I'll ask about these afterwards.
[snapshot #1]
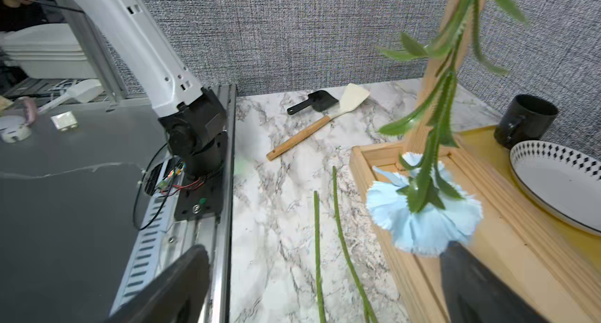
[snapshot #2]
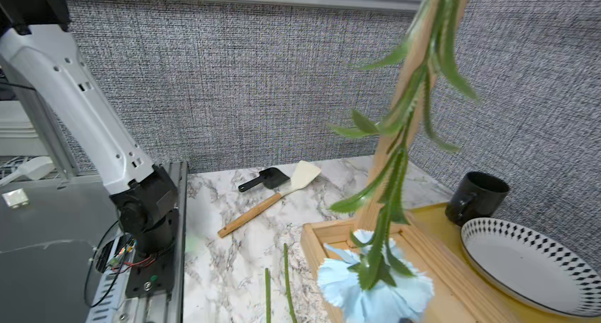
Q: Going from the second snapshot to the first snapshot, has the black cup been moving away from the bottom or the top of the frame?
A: the bottom
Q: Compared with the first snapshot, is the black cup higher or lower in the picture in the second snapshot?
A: lower
